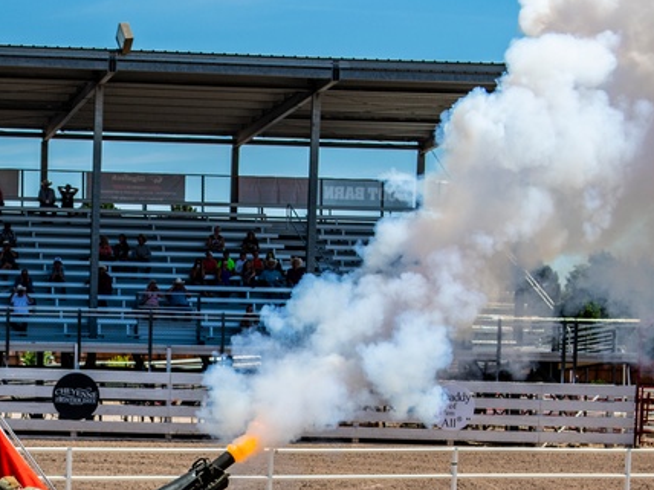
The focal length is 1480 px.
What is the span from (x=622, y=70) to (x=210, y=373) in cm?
483

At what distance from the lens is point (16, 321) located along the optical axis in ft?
102

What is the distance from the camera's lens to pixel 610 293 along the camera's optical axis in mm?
16950

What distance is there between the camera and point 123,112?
1486 inches

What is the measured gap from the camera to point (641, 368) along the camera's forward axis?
30.0 metres

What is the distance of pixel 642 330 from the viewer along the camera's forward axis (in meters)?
30.4

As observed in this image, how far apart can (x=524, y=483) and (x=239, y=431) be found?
10575mm

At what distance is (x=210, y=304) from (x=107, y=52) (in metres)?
6.06

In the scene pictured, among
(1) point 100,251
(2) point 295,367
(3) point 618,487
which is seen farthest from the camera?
(1) point 100,251

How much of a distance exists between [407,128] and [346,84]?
19.6ft

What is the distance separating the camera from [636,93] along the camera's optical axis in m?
14.0

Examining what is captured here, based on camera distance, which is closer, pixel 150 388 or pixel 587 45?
pixel 587 45

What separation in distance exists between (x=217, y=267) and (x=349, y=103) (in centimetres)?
508

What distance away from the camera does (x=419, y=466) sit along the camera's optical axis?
24.4 m

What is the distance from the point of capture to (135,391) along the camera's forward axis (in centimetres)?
2841

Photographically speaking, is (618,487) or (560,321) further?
(560,321)

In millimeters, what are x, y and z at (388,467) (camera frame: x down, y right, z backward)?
(3606, 1001, -23741)

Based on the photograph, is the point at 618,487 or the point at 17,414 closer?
the point at 618,487

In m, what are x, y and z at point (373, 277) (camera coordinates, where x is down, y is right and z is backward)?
(0.31, 0.44, -14.02)

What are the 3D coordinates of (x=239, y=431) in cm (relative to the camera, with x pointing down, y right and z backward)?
(164, -78, -1294)

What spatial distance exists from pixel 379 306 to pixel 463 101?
245 cm

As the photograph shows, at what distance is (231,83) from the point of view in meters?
33.6

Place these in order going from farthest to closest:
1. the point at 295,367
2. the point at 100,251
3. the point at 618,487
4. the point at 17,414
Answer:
the point at 100,251, the point at 17,414, the point at 618,487, the point at 295,367
